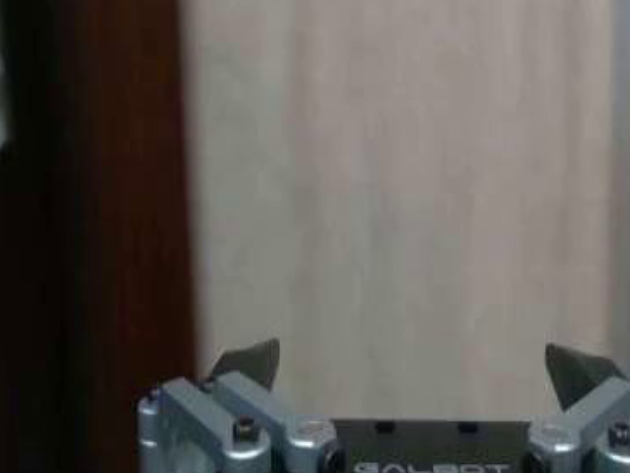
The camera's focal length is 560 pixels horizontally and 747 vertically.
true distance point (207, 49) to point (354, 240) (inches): 6
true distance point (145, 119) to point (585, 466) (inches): 12
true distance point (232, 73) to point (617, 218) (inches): 17
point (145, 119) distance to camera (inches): 14
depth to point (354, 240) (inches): 17
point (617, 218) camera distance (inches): 23
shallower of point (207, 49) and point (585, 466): point (585, 466)
